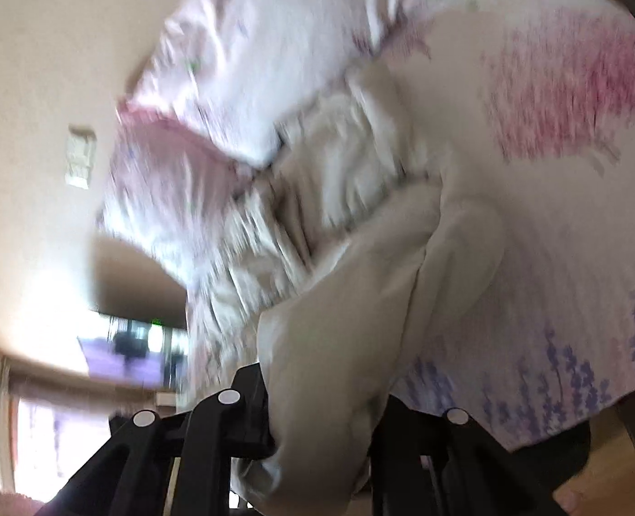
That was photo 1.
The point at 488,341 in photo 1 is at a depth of 146 mm.
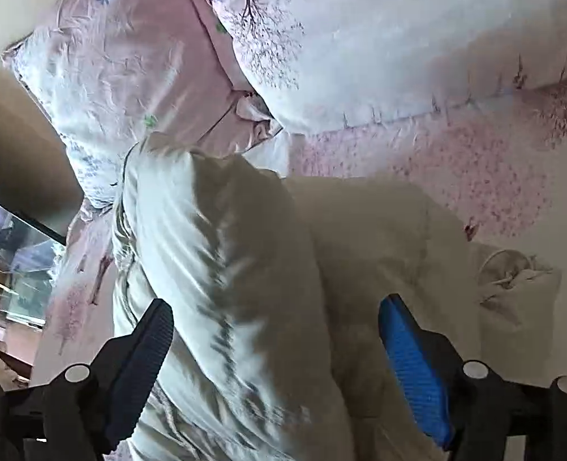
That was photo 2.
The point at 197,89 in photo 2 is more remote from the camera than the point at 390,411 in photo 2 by 289 mm.
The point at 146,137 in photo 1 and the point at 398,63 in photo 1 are 513 mm apart.
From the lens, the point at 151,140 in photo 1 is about 492 mm away.
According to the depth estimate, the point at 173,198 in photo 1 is 571 mm from the camera.
